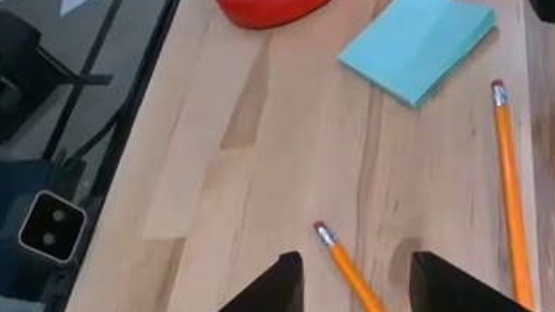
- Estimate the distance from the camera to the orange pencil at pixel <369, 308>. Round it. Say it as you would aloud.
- ten inches
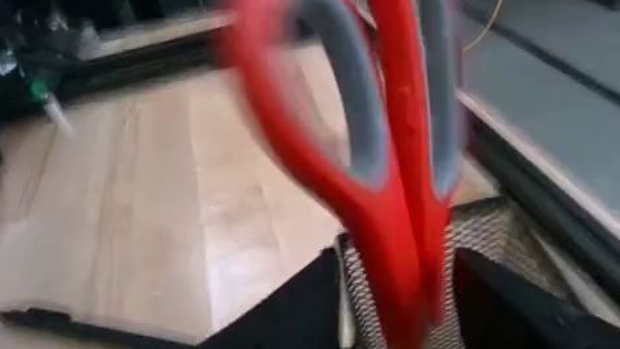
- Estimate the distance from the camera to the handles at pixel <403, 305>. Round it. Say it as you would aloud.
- three inches
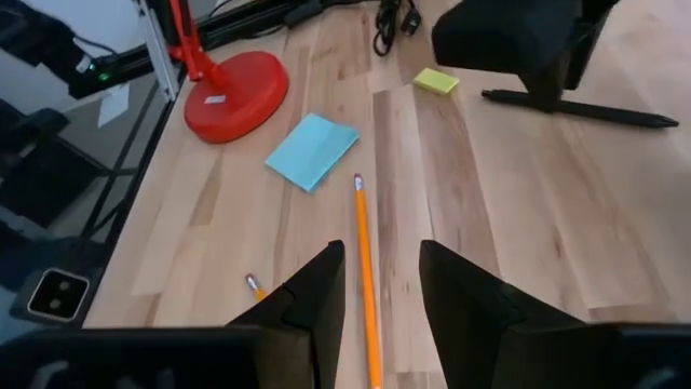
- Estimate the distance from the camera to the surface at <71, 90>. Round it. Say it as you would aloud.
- twenty-six inches
